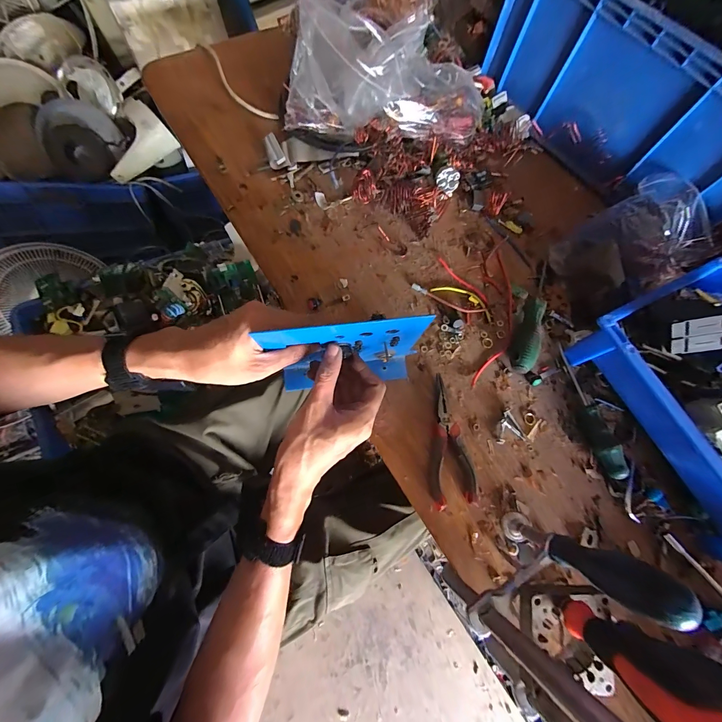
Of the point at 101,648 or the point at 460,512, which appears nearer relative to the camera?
the point at 101,648

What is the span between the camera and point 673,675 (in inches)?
7.65

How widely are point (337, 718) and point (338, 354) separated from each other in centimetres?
106.3

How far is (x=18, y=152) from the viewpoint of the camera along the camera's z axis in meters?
0.822

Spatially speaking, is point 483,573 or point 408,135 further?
point 408,135

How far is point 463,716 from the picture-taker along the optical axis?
0.837 meters

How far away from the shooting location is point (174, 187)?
1000 millimetres

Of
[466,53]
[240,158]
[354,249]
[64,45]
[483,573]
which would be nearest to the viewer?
[483,573]

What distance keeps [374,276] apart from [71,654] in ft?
1.528

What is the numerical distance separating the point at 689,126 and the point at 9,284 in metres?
1.587

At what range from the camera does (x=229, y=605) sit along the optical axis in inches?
11.55

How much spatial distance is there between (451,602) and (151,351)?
109.9cm

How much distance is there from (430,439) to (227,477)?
0.319m

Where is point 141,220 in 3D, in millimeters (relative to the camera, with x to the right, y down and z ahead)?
(-689, -439, 999)

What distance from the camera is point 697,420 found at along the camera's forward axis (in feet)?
1.096

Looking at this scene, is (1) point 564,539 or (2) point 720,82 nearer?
(1) point 564,539

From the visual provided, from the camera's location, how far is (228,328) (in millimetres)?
290

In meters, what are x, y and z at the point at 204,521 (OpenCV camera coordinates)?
(-0.209, 0.214, 0.427)

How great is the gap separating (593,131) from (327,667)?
1310 millimetres

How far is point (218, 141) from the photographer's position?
0.538 m

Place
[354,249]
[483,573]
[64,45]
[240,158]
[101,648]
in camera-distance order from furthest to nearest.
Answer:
[64,45]
[240,158]
[354,249]
[483,573]
[101,648]

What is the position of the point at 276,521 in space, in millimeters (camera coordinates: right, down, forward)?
(-76, 145, 288)

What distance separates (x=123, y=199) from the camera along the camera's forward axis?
0.942 meters
